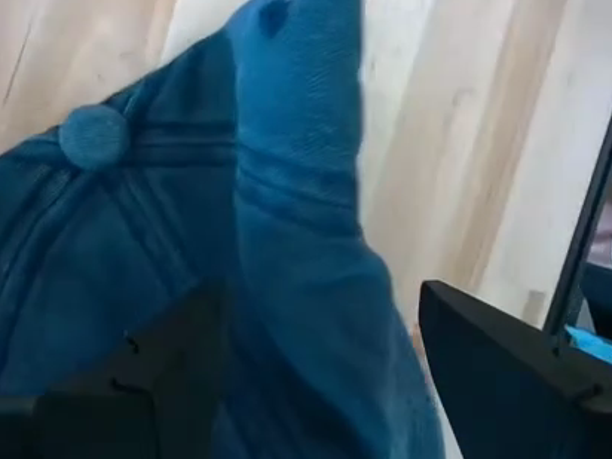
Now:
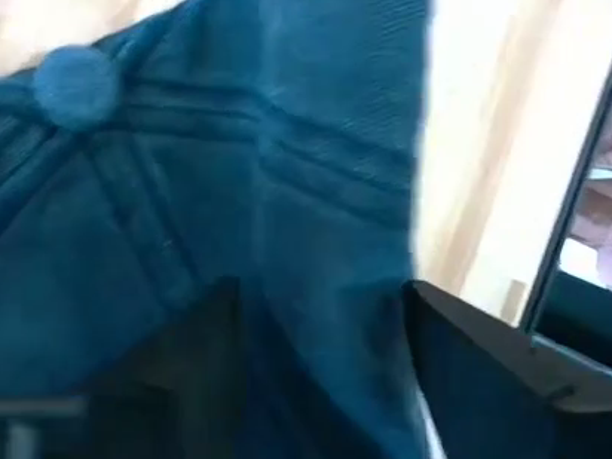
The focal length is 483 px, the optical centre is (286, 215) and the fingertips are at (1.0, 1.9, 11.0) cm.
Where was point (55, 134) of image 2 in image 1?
[80, 174]
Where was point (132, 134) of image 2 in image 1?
[142, 168]
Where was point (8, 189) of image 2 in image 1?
[47, 219]
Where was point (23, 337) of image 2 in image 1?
[64, 333]
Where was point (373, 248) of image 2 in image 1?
[326, 253]
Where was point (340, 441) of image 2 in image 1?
[327, 435]
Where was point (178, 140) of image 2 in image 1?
[180, 169]
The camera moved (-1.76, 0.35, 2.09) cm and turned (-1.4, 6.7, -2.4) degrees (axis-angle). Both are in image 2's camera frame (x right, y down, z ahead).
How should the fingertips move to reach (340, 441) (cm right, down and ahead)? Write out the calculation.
Same point in image 1: (327, 435)
Lens distortion: small
Corrected for the turn = (327, 435) rotated by (1.4, -6.7, 2.4) degrees = (261, 421)
Shift in x = 261 - 340 = -79 px
Pixels from centre = 261 - 286 = -25 px
Depth = (focal length * move right - pixels from centre * move ahead) / shift = (483 * (-1.76) - (-25) * 2.09) / (-79) = (-850.08 - (-52.25)) / (-79) = -797.83 / (-79) = 10.1 cm
Right of the camera = (x - centre x) * depth / focal length = (340 - 286) * 10.1 / 483 = 1.1 cm
Down from the camera = (y - centre y) * depth / focal length = (441 - 215) * 10.1 / 483 = 4.7 cm
From the fingertips = (right, down, depth) - fingertips = (1.1, 4.7, 10.1) - (1.0, 1.9, 11.0) = (0.1, 2.8, -0.9) cm
Would closing now pinch that exact spot? no
